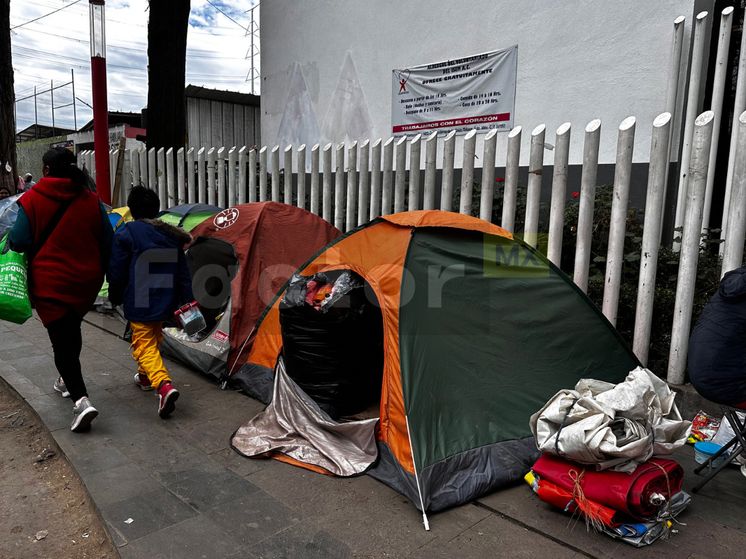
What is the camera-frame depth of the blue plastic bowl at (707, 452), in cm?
339.8
